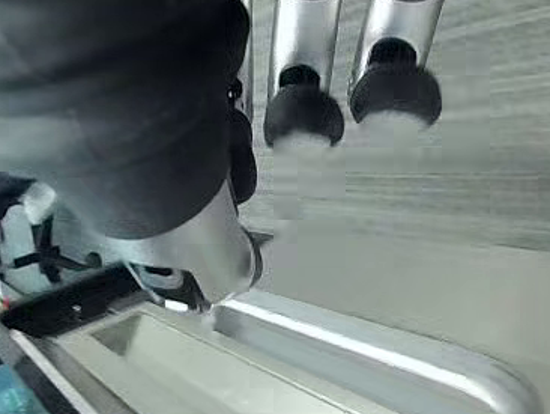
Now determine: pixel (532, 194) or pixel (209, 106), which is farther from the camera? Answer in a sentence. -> Of the two, pixel (532, 194) and pixel (209, 106), the farther is pixel (532, 194).
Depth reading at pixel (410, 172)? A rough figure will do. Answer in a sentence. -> From the lens, pixel (410, 172) is about 72 centimetres away.
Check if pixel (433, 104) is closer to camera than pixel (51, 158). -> nope
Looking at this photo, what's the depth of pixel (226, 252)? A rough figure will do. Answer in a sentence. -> Measured from the camera, pixel (226, 252) is 11 centimetres away.
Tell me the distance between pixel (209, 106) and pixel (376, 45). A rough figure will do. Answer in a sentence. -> Taking depth into account, pixel (209, 106) and pixel (376, 45) are 8 centimetres apart.
